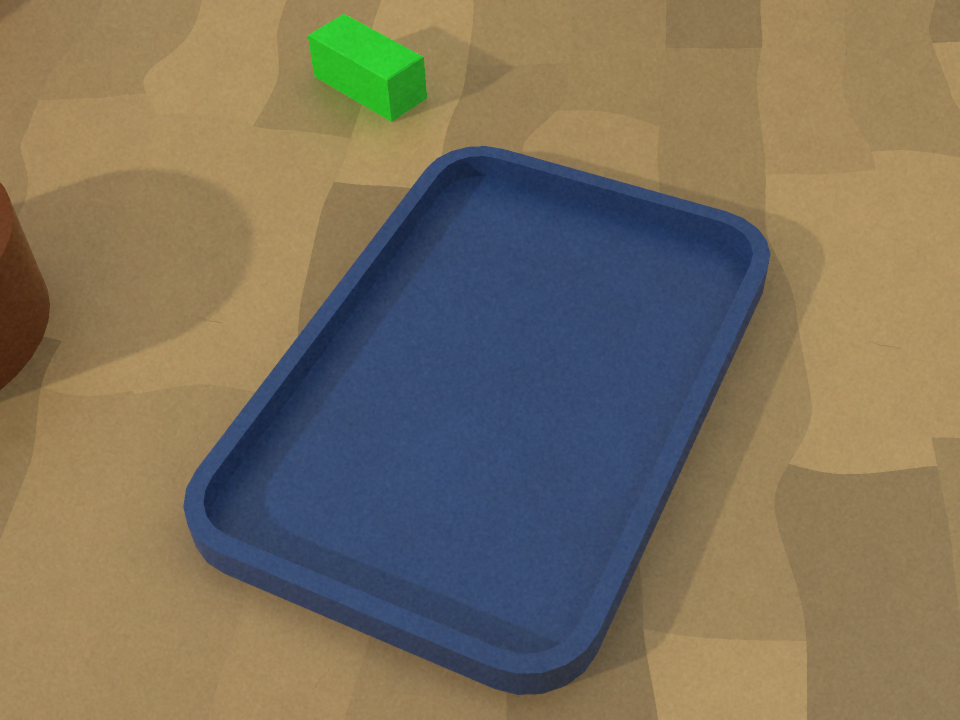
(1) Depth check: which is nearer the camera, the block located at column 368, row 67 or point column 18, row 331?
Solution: Point column 18, row 331
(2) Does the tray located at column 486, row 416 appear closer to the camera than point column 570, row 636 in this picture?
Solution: No
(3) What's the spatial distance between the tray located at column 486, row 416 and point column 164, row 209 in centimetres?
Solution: Roughly 18.6 centimetres
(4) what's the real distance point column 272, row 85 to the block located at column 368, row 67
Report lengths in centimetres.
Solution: Roughly 6.0 centimetres
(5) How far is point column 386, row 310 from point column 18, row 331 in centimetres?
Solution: Roughly 14.1 centimetres
